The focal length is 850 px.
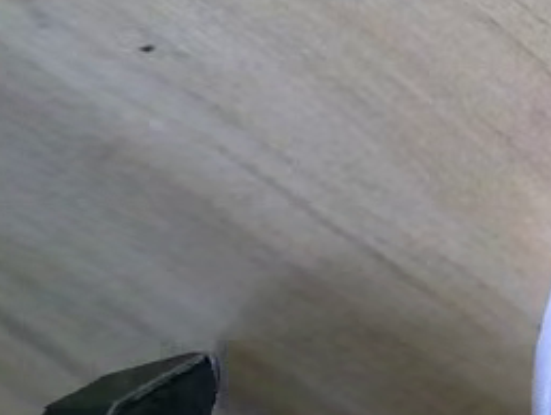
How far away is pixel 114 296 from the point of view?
11.0 cm

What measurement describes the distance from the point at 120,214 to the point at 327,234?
0.026 m

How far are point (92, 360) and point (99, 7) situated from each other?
43 millimetres

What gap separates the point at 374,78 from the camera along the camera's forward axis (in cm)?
10.2

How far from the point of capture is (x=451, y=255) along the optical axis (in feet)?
0.330

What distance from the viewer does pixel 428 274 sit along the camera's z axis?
101 millimetres

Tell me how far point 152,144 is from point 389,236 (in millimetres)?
31

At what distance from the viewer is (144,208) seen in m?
0.108

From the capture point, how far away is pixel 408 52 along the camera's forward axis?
0.101 m

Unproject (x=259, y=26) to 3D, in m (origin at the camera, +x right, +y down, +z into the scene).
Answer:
(-0.002, -0.021, 0.104)

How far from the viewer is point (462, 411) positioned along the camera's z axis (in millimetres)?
101

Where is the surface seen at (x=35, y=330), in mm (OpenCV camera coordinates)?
(-30, 16, 112)

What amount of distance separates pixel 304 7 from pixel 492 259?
1.46 inches

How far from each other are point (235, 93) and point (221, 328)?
1.13 inches

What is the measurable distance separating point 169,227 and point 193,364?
0.022 meters

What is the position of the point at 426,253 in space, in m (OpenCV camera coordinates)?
(0.018, 0.005, 0.101)

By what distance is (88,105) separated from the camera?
0.356ft

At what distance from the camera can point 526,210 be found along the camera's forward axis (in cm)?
9.9
